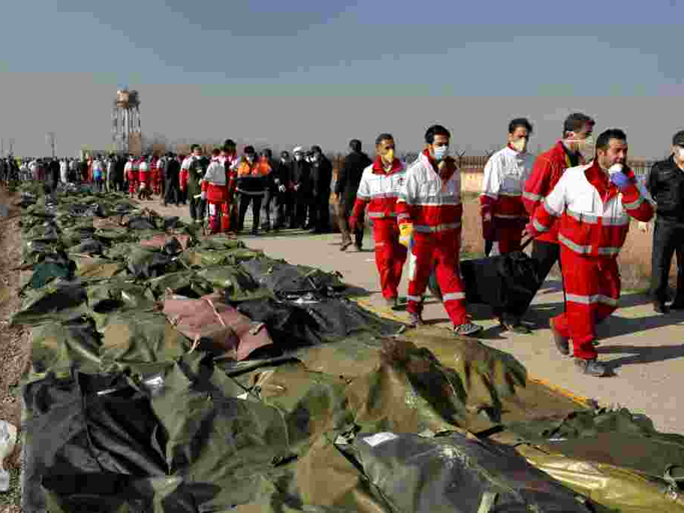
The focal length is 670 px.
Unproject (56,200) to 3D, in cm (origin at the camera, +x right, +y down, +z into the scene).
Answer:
(-752, -148, 1766)

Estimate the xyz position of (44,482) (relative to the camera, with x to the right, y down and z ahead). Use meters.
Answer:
(-1.25, 0.95, 2.81)

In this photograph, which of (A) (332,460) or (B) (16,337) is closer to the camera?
(A) (332,460)

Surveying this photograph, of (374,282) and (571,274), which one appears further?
(374,282)

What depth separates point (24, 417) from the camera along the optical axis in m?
3.84

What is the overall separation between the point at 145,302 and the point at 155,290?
1.18ft

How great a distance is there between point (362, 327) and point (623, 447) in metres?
2.71

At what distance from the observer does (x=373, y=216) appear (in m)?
7.48

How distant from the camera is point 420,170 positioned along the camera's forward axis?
19.6 ft

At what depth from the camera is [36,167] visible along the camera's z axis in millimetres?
38746

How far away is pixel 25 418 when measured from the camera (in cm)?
377

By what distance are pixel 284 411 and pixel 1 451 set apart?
161 cm

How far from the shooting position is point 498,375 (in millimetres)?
4183

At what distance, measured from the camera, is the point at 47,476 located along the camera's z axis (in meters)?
2.92

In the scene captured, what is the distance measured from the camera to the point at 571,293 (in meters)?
5.01

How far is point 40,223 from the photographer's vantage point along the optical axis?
12.4 metres

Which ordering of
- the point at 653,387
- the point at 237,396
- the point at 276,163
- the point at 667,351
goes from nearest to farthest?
the point at 237,396 → the point at 653,387 → the point at 667,351 → the point at 276,163

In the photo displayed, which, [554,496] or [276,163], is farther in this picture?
[276,163]

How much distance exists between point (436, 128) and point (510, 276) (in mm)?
1498

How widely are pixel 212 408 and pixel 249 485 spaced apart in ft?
2.18

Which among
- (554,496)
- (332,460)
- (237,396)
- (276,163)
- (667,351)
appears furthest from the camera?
(276,163)

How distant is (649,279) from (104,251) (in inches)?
279

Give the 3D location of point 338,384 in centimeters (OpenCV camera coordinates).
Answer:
(-2, 75, 394)
